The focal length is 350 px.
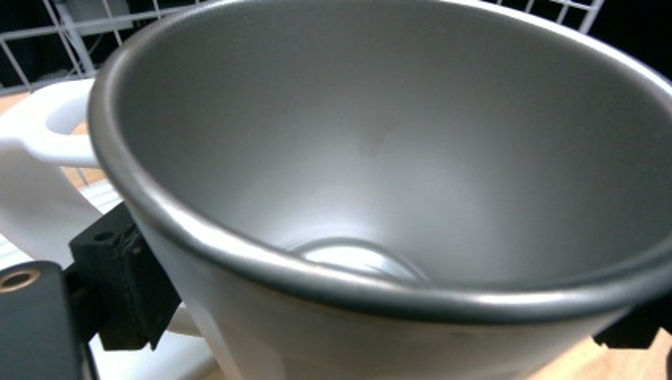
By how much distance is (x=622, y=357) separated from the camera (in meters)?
0.182

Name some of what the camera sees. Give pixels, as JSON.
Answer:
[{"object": "handle", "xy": [43, 138]}]
